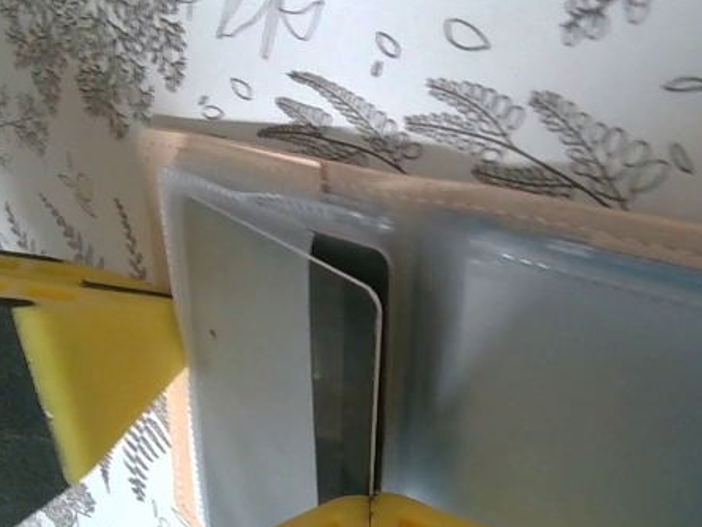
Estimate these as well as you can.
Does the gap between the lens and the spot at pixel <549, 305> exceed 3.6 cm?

Yes

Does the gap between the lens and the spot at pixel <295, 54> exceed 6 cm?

Yes

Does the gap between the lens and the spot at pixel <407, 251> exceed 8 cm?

Yes

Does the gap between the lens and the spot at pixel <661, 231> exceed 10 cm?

No

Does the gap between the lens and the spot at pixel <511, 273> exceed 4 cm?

Yes

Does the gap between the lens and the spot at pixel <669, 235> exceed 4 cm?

Yes

